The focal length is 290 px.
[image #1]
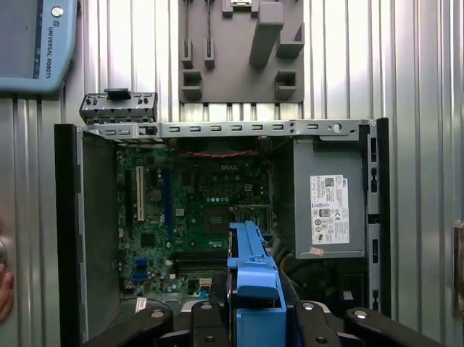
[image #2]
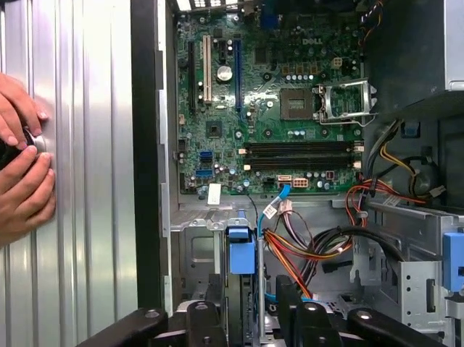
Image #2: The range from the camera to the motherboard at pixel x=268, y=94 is 38cm.
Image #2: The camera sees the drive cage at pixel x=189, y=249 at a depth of 40cm.
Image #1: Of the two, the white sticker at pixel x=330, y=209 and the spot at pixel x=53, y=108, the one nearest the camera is the white sticker at pixel x=330, y=209.
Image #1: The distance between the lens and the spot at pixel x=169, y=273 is 46cm.
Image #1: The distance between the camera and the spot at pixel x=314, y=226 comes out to 32cm.
